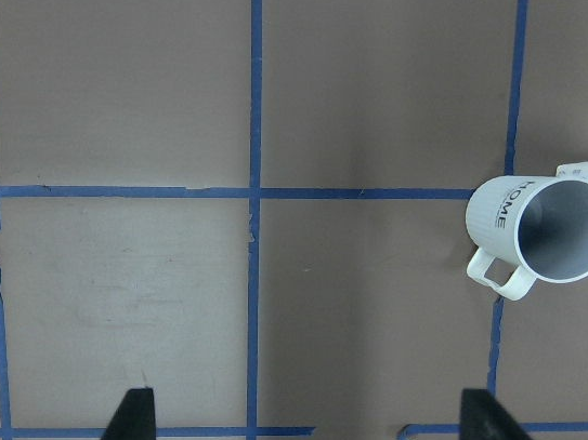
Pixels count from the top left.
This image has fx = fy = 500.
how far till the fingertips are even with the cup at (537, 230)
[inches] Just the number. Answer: 12.3
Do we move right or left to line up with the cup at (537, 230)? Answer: right
